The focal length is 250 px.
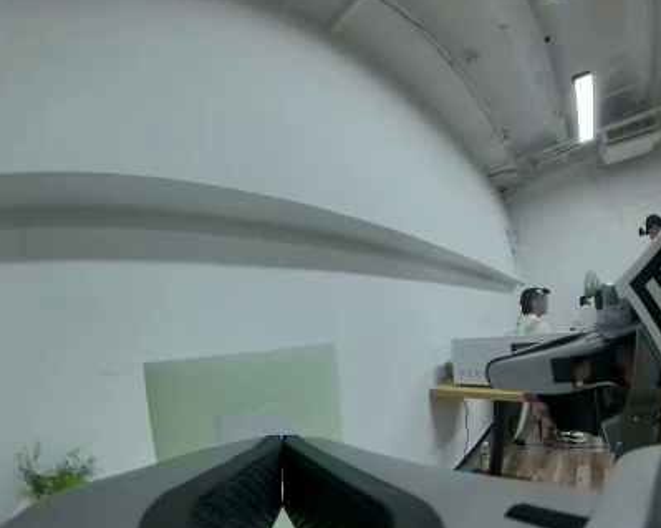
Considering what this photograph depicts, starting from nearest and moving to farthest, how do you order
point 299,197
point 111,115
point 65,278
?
point 65,278
point 111,115
point 299,197

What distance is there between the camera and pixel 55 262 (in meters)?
0.389

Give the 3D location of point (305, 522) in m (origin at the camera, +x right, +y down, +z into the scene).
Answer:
(-0.005, 0.107, 0.071)

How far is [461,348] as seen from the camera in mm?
1248

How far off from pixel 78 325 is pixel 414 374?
138.2 centimetres

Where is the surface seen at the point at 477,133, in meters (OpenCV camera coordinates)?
(1.864, -1.657, 2.931)

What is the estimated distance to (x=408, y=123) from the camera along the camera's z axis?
1776 millimetres

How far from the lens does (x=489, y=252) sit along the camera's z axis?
2283mm

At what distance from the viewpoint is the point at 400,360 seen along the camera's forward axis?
1.144 metres

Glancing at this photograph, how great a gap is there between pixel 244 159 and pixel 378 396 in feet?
3.331

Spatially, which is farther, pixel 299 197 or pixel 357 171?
pixel 357 171

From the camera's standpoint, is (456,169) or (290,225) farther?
(456,169)

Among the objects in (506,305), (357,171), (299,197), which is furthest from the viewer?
(506,305)

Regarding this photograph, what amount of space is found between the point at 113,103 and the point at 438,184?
1.797 meters

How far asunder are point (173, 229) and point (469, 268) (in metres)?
2.226

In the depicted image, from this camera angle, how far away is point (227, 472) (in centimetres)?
6.0

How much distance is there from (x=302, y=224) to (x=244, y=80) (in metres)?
0.569

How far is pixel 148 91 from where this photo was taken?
0.521 m

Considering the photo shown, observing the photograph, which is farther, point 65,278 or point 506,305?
point 506,305

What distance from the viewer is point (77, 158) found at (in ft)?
1.194

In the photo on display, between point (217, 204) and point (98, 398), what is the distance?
1.971 feet

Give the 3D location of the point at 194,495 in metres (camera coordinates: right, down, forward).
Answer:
(-0.036, 0.065, 0.044)

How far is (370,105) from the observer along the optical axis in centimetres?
141.5
